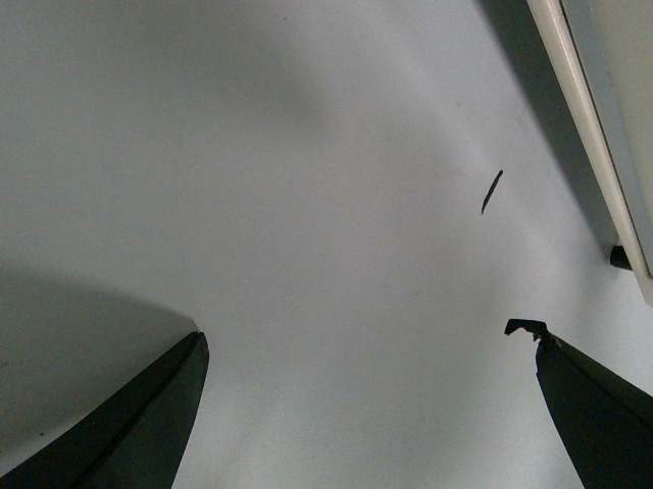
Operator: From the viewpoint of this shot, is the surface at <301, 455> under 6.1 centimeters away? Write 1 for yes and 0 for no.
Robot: 0
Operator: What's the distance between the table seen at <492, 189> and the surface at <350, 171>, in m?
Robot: 0.083 meters
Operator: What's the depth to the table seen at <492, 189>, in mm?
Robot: 176 millimeters
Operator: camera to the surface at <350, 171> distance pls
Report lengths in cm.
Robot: 12.3 centimeters
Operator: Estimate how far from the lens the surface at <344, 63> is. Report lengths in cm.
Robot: 11.5 centimeters
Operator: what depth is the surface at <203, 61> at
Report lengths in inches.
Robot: 3.5 inches
